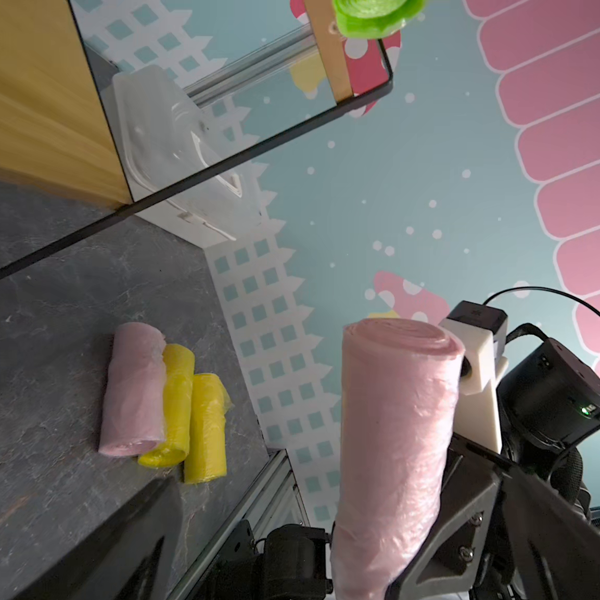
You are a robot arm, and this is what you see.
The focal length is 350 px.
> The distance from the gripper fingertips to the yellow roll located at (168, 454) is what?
364 millimetres away.
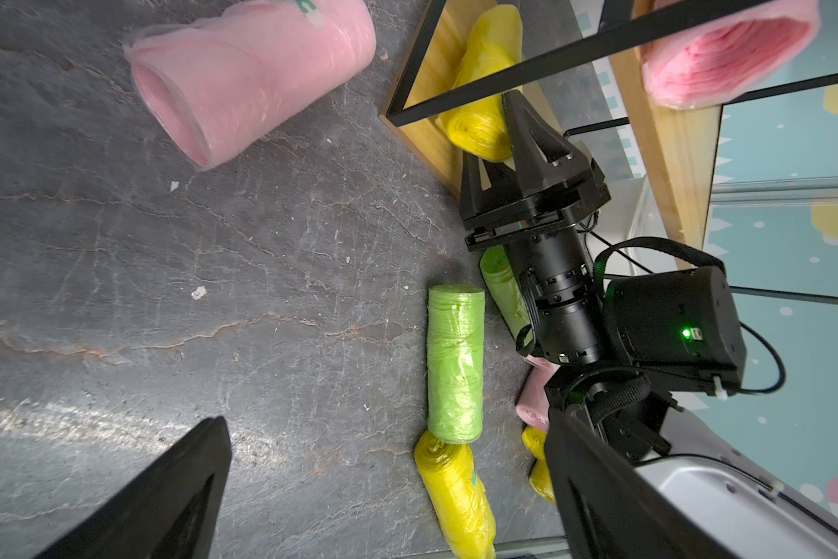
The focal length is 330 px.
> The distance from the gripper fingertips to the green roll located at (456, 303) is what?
214 millimetres away.
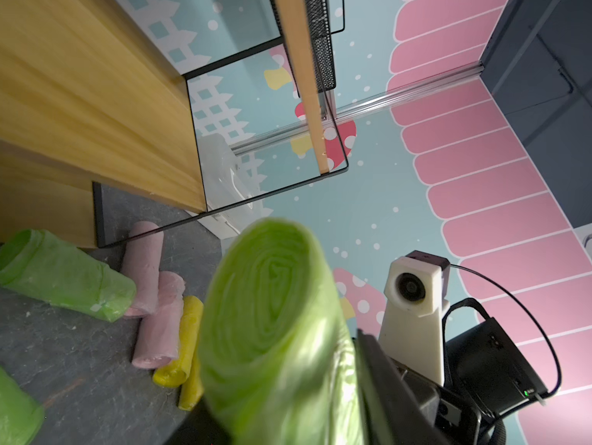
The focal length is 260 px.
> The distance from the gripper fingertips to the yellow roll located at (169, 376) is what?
415 millimetres away.
